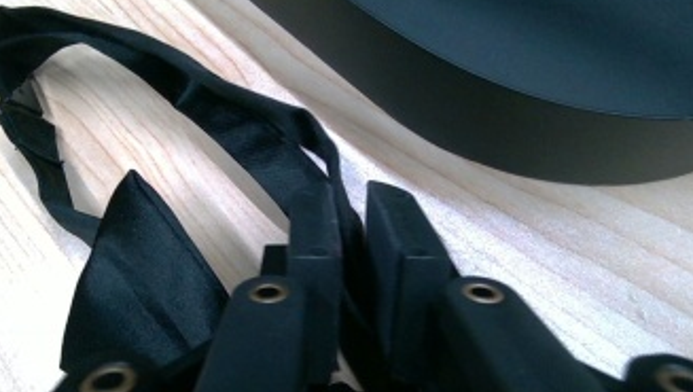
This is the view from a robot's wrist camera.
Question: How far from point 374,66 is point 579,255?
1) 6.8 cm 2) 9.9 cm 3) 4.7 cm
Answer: 1

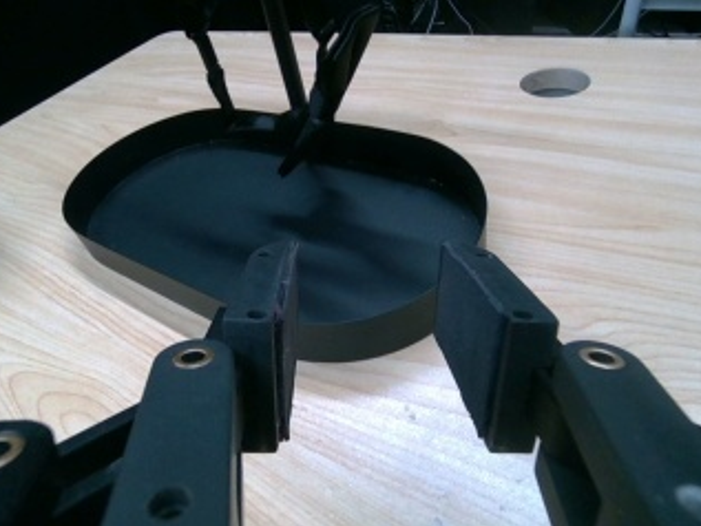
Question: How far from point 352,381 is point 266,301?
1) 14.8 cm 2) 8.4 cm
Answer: 1

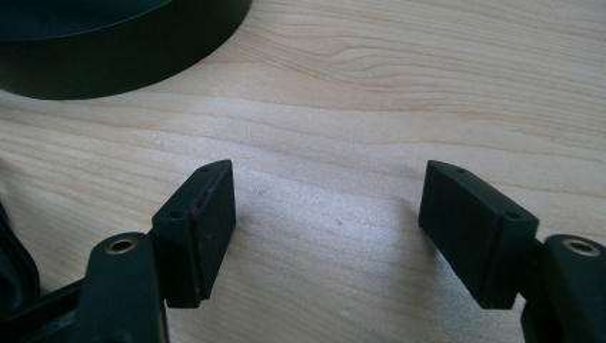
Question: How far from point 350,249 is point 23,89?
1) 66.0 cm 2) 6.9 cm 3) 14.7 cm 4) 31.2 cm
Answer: 3

